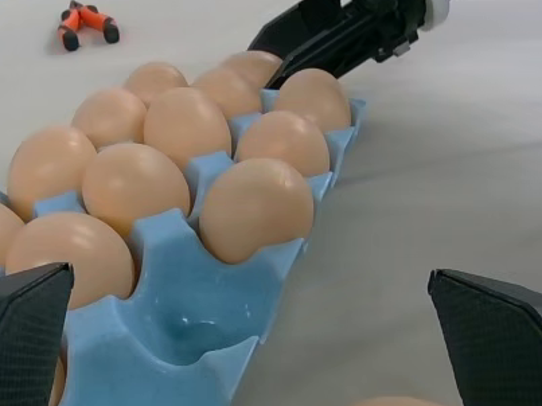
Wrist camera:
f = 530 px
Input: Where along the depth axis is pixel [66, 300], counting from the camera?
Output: 9.2 centimeters
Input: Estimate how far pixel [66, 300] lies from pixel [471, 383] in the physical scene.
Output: 7.2 centimeters
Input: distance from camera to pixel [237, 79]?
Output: 26.8 centimeters
